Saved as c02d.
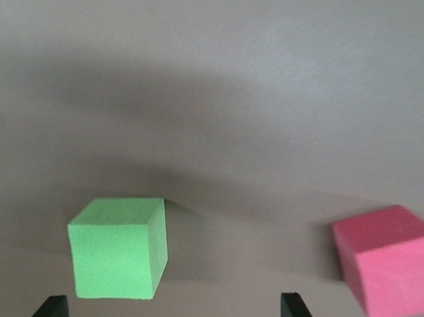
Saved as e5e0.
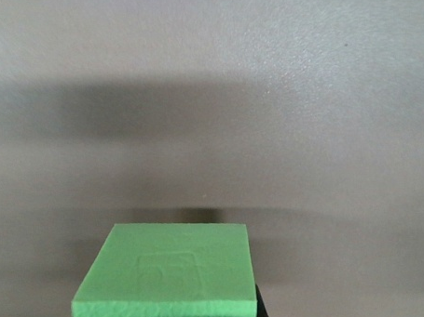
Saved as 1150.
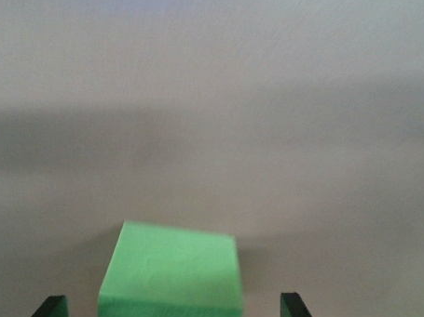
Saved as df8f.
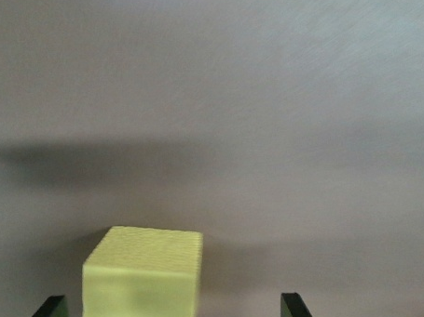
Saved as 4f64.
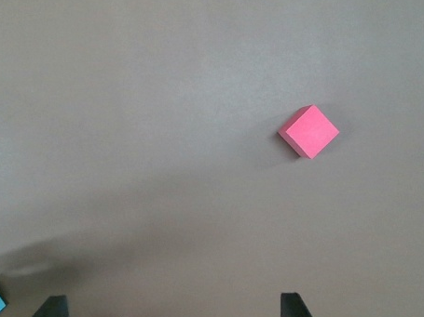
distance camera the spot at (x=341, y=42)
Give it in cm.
59.6 centimeters.
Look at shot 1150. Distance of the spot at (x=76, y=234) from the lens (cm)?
18.6 centimeters.
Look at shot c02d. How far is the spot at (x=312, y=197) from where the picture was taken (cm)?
29.9 centimeters.
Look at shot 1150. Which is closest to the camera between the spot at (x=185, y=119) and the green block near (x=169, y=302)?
The green block near (x=169, y=302).
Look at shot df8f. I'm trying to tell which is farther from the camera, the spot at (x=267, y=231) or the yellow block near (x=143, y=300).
The spot at (x=267, y=231).
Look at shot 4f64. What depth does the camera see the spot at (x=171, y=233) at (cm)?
61.1 centimeters.
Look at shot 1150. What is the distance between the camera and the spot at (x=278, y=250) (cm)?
20.0 centimeters.
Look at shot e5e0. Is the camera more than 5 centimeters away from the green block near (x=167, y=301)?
Yes.
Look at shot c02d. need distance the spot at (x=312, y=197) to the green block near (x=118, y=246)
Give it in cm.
15.9 centimeters.
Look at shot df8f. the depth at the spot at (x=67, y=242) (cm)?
24.0 centimeters.
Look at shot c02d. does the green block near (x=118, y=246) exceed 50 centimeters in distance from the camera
No.
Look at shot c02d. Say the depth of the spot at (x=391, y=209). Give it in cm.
29.7 centimeters.
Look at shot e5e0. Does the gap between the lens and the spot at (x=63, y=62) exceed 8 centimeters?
Yes.
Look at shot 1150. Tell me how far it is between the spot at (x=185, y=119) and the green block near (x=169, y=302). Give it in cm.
8.3 centimeters.
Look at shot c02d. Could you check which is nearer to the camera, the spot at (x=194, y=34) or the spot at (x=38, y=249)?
The spot at (x=194, y=34).
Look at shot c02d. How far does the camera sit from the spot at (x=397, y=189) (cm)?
29.5 centimeters.
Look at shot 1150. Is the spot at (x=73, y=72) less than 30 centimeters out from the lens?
Yes.
